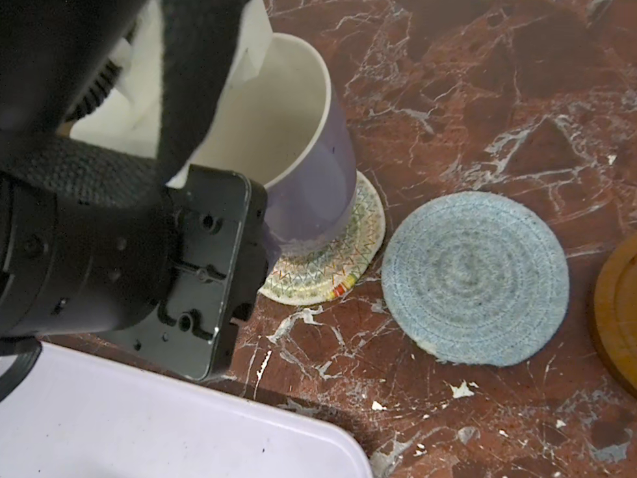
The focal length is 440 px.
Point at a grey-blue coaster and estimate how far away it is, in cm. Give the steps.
Location: (475, 268)
Edge pixels: (470, 363), (481, 192)
Size in pixels = √((481 − 470)² + (363 − 192)²) = 171 px
Actual size ≈ 10.4 cm
Distance = focal length × actual size ÷ size in pixels = 440 × 10.4 ÷ 171 = 26.8 cm
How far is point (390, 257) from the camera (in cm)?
29.0
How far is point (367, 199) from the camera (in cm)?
30.6
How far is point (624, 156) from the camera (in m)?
0.273
